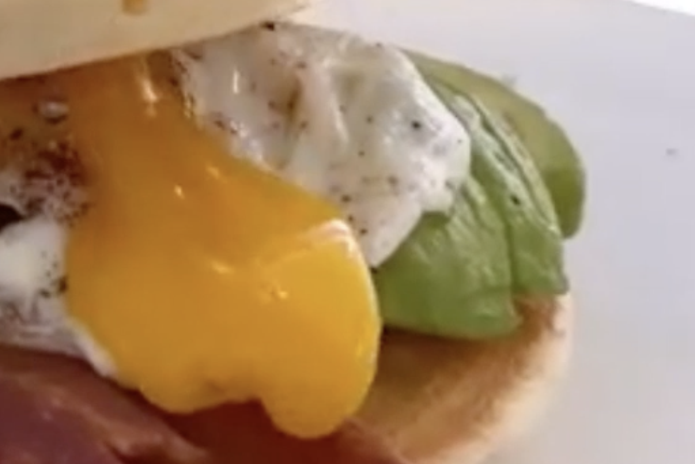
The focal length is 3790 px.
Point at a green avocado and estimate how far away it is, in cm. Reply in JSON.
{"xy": [480, 232], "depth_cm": 38.5}
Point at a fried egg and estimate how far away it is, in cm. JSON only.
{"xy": [26, 215], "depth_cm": 35.8}
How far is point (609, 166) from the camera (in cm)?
44.8
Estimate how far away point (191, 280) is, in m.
0.348
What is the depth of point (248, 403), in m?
0.356
